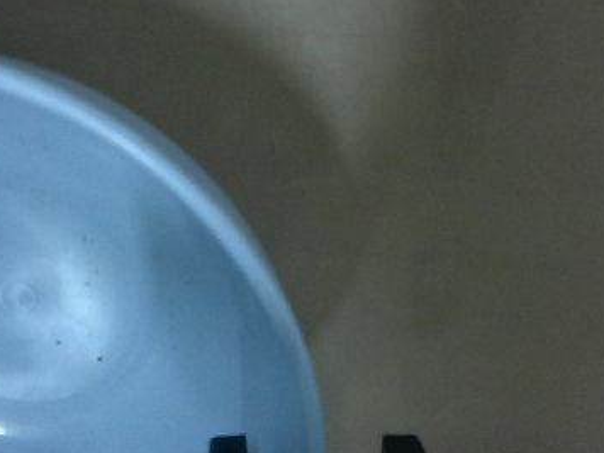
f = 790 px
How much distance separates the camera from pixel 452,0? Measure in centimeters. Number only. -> 15.5
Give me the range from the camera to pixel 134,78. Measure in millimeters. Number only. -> 160
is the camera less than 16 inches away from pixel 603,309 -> Yes.
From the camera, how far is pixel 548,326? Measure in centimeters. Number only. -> 18.3
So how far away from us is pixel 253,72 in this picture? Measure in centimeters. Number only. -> 16.0
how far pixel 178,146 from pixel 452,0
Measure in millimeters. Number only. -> 62
